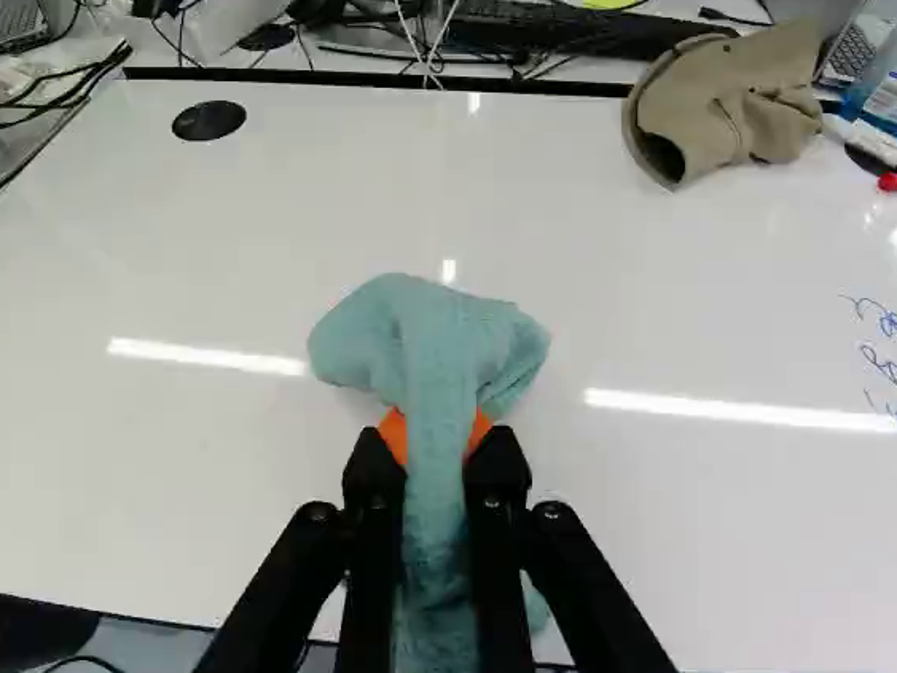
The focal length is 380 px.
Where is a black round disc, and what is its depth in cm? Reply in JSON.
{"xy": [211, 120], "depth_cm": 46.8}
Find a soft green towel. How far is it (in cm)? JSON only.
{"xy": [440, 351], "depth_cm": 14.5}
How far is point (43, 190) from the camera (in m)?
0.408
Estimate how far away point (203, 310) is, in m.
0.326
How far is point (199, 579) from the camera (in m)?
0.227
